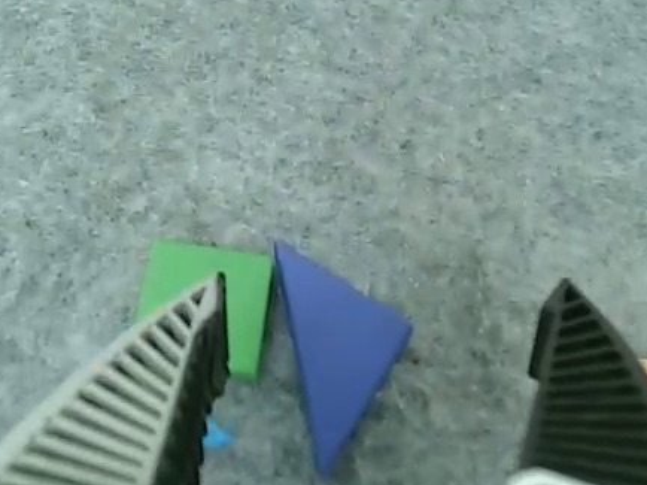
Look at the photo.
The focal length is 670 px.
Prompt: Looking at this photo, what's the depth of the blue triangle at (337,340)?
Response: 7.5in

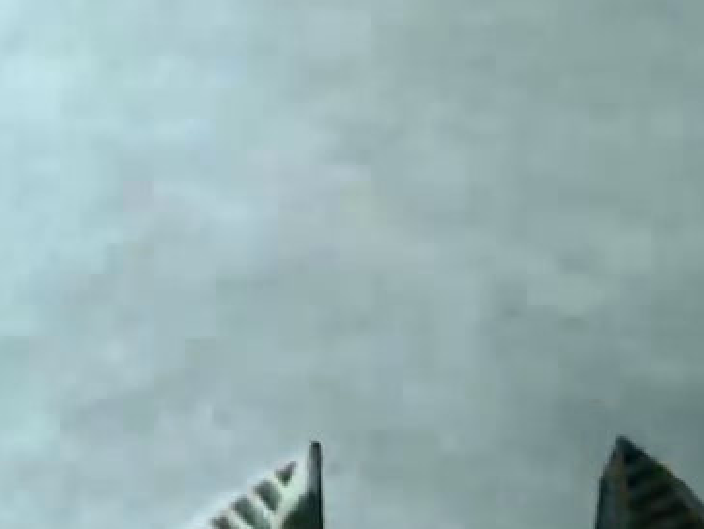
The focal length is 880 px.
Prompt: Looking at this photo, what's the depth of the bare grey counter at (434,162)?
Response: 9.0in

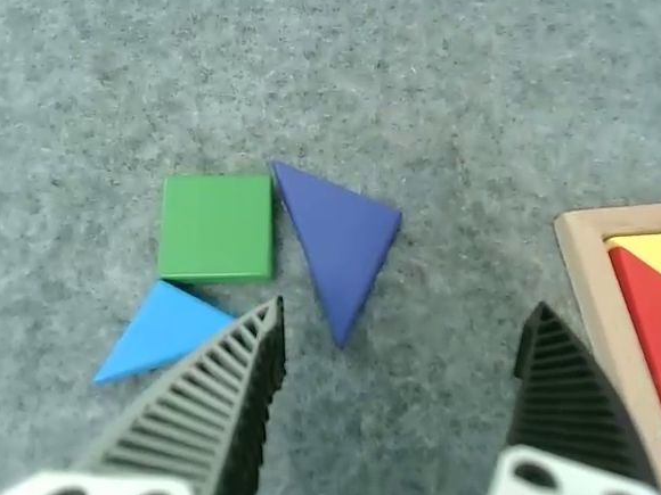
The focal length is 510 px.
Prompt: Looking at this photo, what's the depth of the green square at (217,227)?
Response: 6.4in

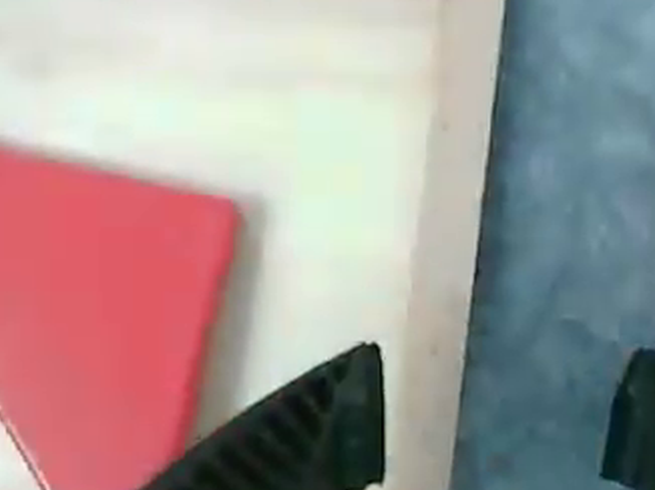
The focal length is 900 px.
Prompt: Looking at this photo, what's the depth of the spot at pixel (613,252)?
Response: 6.4in

